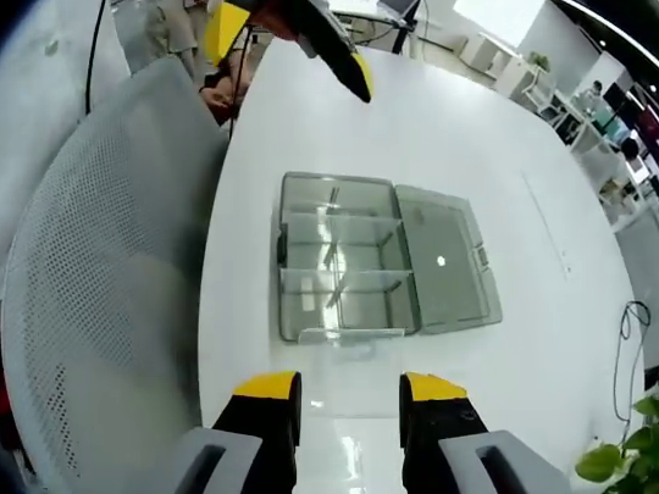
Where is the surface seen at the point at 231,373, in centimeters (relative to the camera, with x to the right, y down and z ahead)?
(-8.8, 10.9, 19.5)

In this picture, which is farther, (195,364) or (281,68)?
(281,68)

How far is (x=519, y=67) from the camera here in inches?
84.85

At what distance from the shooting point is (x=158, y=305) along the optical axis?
0.640 feet

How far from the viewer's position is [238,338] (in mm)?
212

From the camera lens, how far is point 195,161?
27.2 centimetres

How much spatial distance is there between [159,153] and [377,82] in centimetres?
46.2

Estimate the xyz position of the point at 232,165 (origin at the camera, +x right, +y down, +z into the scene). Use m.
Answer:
(-0.123, -0.103, 0.300)

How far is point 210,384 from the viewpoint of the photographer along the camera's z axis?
7.35 inches

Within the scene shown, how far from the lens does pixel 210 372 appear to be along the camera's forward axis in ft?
0.630

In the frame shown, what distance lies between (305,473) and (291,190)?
273 millimetres

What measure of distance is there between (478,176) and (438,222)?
0.638 feet

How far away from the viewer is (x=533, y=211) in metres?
0.382

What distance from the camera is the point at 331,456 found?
17.3cm

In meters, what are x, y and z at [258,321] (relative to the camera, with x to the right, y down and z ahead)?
(-0.066, 0.067, 0.222)

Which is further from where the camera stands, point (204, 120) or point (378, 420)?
point (204, 120)

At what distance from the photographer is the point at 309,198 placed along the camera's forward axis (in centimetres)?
27.8

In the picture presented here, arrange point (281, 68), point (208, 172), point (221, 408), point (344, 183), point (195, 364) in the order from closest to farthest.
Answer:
point (221, 408) < point (195, 364) < point (344, 183) < point (208, 172) < point (281, 68)

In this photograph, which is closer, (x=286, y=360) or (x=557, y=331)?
(x=286, y=360)

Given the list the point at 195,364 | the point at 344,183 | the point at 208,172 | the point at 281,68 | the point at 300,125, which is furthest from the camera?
the point at 281,68

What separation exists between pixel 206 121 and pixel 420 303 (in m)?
0.329

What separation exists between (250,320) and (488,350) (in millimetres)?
262

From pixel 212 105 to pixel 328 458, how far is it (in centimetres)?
86.9
